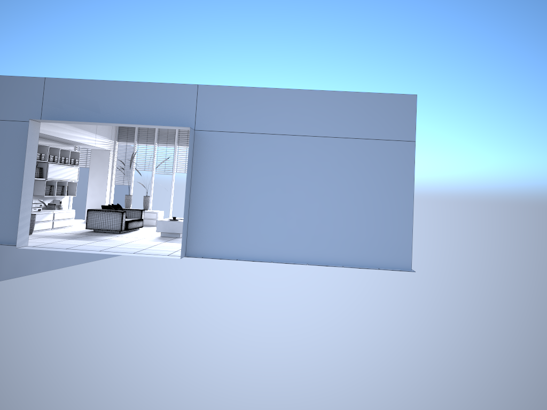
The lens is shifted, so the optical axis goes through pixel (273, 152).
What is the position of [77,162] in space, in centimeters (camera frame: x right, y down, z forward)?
(-544, 27, 1308)

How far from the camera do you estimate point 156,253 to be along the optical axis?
8.36 m

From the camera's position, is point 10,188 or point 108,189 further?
point 108,189

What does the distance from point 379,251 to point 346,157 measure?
1706 millimetres

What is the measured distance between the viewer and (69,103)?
28.1 ft

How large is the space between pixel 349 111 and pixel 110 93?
14.1ft

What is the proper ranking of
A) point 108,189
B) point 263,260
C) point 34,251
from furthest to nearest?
point 34,251, point 108,189, point 263,260

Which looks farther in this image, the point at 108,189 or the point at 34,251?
the point at 34,251

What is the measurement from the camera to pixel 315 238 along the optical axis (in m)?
8.14

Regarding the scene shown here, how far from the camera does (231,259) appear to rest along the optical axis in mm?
8167

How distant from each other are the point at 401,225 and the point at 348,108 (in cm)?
223

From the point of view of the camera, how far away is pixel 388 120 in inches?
326

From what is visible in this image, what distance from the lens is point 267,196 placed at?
8252 millimetres

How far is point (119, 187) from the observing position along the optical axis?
25717mm

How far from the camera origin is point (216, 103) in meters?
8.45

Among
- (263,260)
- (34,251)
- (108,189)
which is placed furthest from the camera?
(34,251)

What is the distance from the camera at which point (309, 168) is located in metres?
8.26

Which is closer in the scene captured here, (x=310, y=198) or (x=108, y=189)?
(x=310, y=198)

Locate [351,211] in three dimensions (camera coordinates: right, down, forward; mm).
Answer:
(1347, 1023, 8162)

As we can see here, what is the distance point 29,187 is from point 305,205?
488cm

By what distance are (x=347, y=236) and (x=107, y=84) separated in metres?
5.10

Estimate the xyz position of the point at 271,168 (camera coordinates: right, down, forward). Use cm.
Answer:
(-3, 28, 829)

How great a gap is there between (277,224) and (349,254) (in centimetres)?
133
